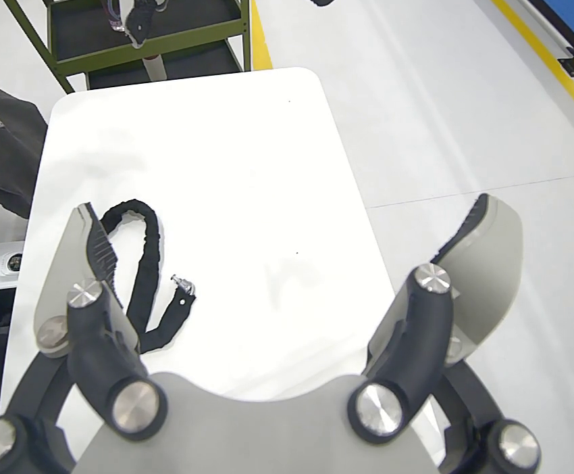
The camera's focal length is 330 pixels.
Compute the norm of the vector from point 101,329 to point 533,99. I need it in meters. Just the number.
Answer:
2.12
Could you estimate how far point 391,138 is from the camera (meters)? Just the number.
Answer:
1.41
From the camera, how far is point 446,47 (meters)? Just the number.
Answer:
1.67
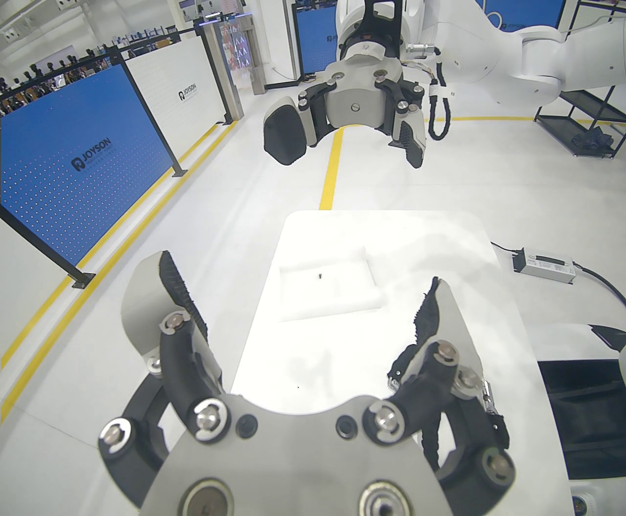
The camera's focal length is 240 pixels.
Compute the norm of the vector from point 423,202 to the power brick at 544,264. I need it in meters. Just the number.
Answer:
0.82
Could you estimate how far the power brick at 544,264 is from the camera (meters)? Just the number.
Answer:
1.15
From the camera, how far is point 383,48 (meters)? Just the number.
Answer:
0.21
